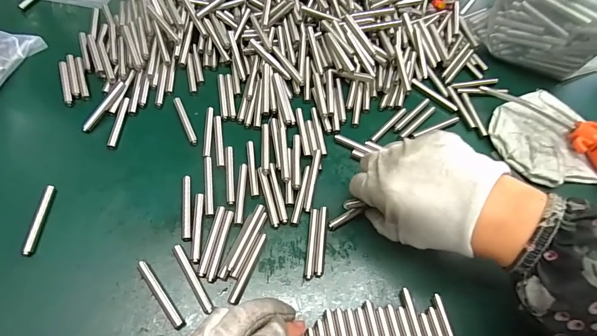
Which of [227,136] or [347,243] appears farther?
[227,136]

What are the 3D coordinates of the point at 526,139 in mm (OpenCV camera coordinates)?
(223, -27, 348)

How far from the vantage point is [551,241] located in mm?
205

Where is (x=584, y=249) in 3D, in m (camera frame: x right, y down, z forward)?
(0.159, 0.045, 0.198)

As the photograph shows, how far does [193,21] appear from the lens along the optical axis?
0.401m

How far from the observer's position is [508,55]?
418 millimetres

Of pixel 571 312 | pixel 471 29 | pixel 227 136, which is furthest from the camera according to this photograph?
pixel 471 29

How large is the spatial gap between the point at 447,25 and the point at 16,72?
49.2 cm

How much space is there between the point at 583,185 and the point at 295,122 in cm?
28.8

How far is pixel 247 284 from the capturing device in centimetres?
27.9

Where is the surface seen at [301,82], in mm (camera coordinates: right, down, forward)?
(3, -91, 376)

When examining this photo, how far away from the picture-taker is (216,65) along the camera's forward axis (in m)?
0.395

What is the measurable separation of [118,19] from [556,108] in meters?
0.502

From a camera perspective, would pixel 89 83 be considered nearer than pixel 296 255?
No

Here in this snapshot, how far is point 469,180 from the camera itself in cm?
23.2

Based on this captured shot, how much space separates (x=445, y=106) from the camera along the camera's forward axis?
388 millimetres

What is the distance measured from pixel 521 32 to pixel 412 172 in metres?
0.270

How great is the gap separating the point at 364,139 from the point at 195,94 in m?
0.181

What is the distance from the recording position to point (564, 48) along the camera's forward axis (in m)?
0.374

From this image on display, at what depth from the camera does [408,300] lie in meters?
0.275

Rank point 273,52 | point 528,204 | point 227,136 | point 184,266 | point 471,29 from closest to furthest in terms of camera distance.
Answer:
point 528,204 → point 184,266 → point 227,136 → point 273,52 → point 471,29

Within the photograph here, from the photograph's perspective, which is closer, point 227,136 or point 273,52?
point 227,136

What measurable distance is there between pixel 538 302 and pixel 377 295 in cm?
10.9
